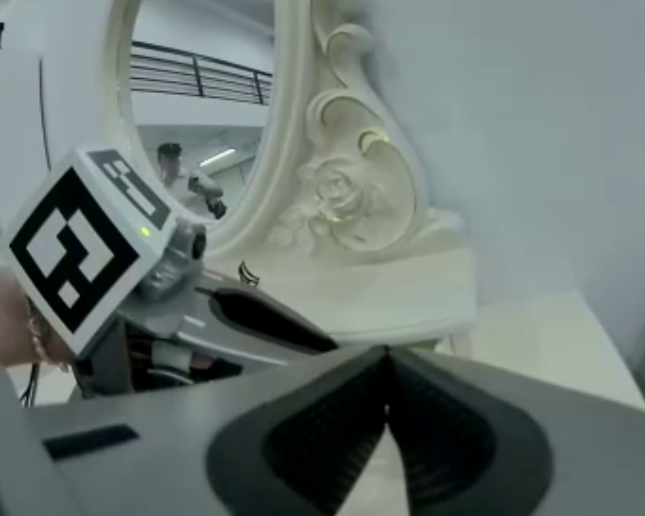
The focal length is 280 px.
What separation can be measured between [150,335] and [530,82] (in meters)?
0.371

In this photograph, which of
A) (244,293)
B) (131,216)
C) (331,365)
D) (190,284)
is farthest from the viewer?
(244,293)

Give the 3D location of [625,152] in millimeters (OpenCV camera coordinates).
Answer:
(313, -101, 178)

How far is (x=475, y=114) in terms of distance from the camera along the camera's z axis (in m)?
0.247

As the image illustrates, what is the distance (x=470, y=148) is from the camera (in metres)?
0.263

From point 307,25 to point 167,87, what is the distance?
4418 millimetres

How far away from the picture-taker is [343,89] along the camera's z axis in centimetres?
27.0

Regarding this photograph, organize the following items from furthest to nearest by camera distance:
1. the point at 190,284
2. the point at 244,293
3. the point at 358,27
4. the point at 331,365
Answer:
the point at 358,27
the point at 244,293
the point at 190,284
the point at 331,365

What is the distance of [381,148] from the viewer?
27.3 centimetres

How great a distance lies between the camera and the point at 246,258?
0.434m

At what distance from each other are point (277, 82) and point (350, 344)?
28.6 centimetres

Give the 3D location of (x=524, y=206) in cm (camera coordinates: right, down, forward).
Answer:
(21.9, -5.0, 25.6)

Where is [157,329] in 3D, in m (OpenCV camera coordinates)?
(-0.077, 0.034, 0.131)

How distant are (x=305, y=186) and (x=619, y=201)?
36.9 cm

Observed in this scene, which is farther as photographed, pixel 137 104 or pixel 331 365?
pixel 137 104

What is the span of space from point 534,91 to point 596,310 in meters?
0.279

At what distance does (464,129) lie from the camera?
25.9 cm

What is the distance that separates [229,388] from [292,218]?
30.3 centimetres

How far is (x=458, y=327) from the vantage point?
7.00 inches

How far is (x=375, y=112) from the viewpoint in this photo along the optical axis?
0.262 m

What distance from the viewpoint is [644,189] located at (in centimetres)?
17.8

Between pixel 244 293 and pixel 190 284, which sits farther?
pixel 244 293

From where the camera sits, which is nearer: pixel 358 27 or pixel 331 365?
pixel 331 365
